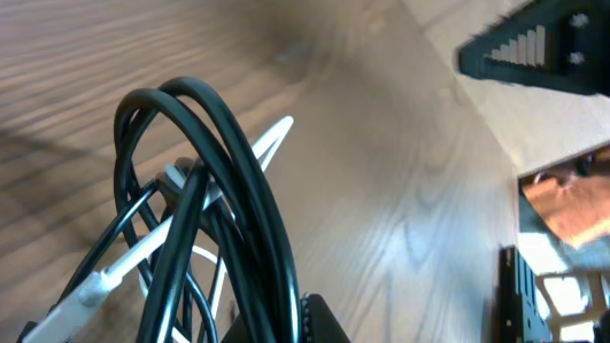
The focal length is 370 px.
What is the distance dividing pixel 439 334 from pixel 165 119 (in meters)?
0.333

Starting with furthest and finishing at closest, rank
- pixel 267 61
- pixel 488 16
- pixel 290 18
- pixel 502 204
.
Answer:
pixel 488 16
pixel 502 204
pixel 290 18
pixel 267 61

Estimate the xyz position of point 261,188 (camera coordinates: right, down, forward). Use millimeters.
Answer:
(-9, 3, 74)

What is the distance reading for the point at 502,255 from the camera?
23.57 inches

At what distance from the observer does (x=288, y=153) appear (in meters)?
0.334

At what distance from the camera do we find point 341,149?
397mm

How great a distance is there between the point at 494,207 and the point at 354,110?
1.230 feet

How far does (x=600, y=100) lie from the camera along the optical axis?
2.550 ft

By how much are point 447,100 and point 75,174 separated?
0.688m

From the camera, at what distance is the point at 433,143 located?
589mm

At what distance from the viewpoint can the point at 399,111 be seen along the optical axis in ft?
1.793

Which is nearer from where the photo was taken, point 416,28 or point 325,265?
point 325,265

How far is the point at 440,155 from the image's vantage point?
587 millimetres

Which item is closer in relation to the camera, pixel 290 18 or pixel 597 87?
pixel 597 87

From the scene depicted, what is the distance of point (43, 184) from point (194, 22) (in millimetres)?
195

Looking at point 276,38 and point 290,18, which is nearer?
point 276,38

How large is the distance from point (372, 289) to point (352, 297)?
0.103 ft

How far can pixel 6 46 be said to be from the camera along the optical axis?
20.0 cm

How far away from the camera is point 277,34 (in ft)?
1.327

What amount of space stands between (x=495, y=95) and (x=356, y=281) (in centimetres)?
69.2

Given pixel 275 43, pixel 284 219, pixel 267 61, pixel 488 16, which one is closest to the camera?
pixel 284 219

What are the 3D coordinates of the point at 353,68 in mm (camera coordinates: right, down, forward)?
(63, -137, 502)

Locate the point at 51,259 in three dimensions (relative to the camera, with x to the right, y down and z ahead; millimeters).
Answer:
(-123, 43, 173)
